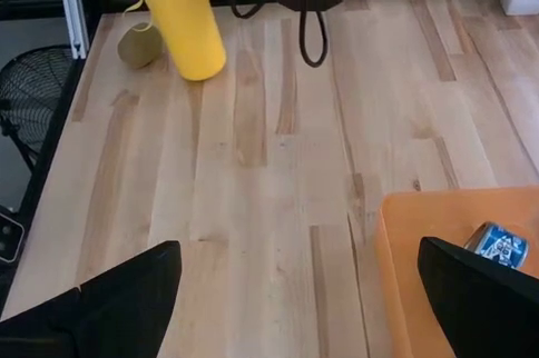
Report fingertip-to-bottle near (183,17) range. [cm] Roughly is fine. Answer: 42
